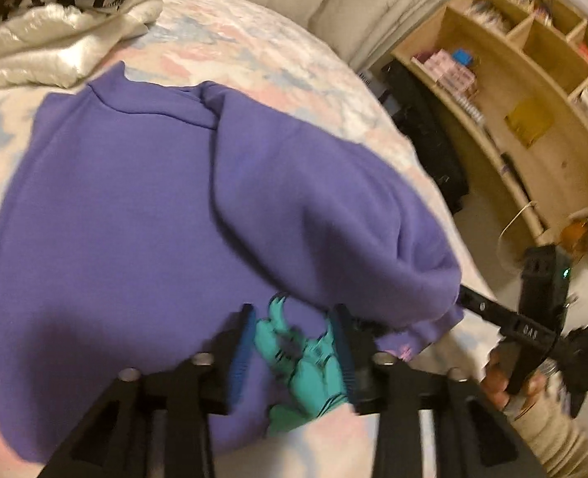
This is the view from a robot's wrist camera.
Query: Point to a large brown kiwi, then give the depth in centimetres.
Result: I don't see any large brown kiwi in this image.
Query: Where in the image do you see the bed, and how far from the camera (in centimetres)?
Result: 260,50, 46.7 cm
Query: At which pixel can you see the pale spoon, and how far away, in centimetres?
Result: I can't tell, because I don't see any pale spoon.
